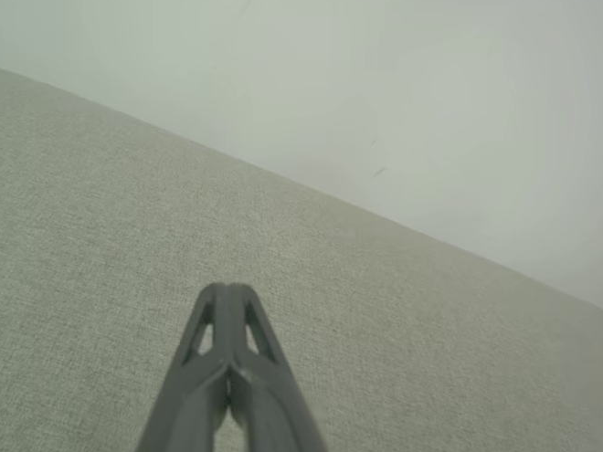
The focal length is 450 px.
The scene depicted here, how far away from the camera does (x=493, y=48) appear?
65.4 centimetres

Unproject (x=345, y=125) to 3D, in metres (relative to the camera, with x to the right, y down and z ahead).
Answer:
(0.059, -0.140, 0.675)

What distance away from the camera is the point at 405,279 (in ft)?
1.282

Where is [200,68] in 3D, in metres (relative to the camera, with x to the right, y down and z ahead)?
(-0.136, -0.211, 0.611)

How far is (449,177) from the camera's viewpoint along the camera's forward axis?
732mm

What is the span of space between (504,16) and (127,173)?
1.742 feet

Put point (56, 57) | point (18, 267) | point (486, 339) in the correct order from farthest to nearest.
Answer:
point (56, 57), point (486, 339), point (18, 267)

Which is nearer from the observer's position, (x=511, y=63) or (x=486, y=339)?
(x=486, y=339)

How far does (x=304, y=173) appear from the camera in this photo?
0.699 m

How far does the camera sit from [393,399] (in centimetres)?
26.0

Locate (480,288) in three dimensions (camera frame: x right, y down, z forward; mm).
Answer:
(168, 61, 461)

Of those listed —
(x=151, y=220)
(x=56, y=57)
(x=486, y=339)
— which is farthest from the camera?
(x=56, y=57)

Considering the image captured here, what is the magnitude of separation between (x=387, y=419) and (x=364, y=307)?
0.294ft

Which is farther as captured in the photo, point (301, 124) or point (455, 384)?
point (301, 124)

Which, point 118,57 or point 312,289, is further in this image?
point 118,57

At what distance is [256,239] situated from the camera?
0.328 metres

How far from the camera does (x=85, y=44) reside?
57.4 cm

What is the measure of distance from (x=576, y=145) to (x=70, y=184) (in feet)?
2.328

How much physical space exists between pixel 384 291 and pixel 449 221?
0.451m

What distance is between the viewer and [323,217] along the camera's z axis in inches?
16.90

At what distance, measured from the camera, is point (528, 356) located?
1.249ft

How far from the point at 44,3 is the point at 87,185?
1.324 ft

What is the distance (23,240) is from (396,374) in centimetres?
23.5
